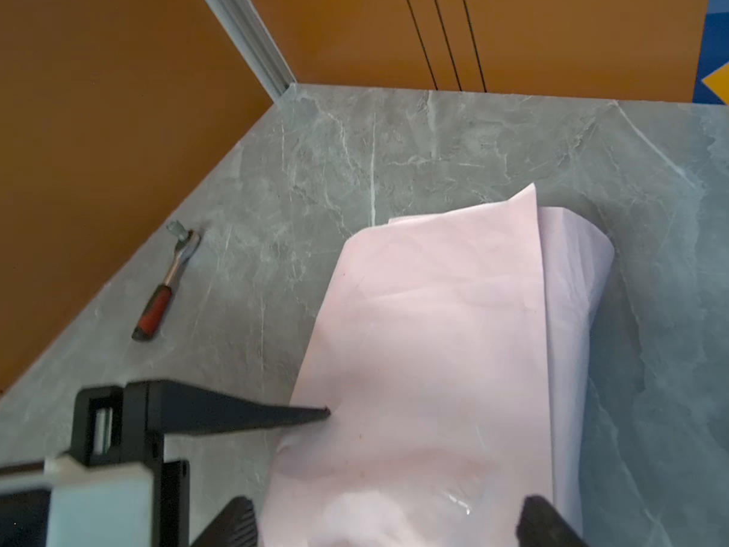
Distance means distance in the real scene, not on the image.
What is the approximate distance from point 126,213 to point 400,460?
61.9cm

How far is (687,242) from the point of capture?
0.822 feet

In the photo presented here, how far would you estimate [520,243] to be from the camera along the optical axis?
0.215 metres

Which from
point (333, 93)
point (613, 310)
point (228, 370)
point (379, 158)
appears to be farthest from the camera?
point (333, 93)

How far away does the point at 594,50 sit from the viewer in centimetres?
35.1

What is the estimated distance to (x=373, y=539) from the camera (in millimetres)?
160

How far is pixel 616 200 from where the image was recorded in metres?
0.291

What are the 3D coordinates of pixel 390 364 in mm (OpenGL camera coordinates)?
(14, -45, -210)

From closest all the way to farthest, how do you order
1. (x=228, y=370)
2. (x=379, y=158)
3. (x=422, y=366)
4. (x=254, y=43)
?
(x=422, y=366) < (x=228, y=370) < (x=379, y=158) < (x=254, y=43)

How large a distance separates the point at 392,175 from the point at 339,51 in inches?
10.36

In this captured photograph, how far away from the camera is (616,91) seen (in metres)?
0.362

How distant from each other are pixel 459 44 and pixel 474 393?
0.391 metres

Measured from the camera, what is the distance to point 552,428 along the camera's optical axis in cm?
16.0

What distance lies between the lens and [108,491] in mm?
98

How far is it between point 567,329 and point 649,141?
21.5 cm

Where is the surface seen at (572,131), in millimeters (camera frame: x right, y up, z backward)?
(182, 116, -349)

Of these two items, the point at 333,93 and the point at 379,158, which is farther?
the point at 333,93

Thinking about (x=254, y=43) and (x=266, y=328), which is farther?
(x=254, y=43)

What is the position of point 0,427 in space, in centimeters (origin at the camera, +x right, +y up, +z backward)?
(-44.4, -17.7, -51.6)

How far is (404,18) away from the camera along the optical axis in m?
0.468

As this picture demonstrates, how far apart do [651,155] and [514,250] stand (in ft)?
0.579

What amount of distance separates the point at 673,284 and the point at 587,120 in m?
0.169

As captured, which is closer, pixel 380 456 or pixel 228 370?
pixel 380 456
